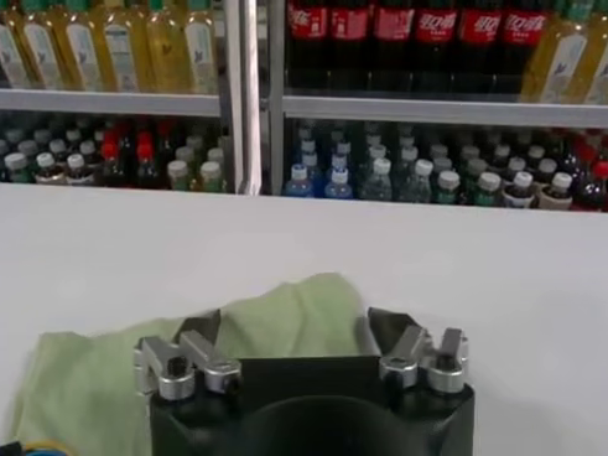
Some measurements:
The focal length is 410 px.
Input: does the surface at 78,358 sit closer to the lens than the surface at 503,259 does
Output: yes
Input: the depth at the surface at 536,52 (mm)? No need to be exact.
Output: 712 mm
Input: From this vantage point, how far off is the surface at 599,377 (mm)? No need to be exact.
Output: 200 mm
